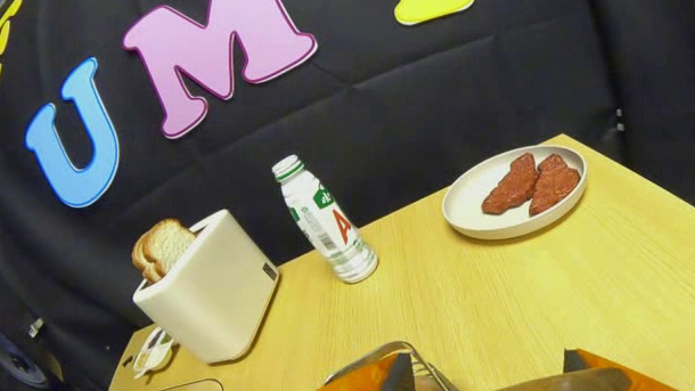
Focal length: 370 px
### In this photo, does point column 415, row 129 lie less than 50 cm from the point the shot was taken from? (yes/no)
no

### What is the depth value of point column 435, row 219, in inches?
I'd say 20.4 in.

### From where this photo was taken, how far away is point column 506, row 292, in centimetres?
Somewhere near 30.7 cm.

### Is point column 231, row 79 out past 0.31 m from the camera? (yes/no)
yes

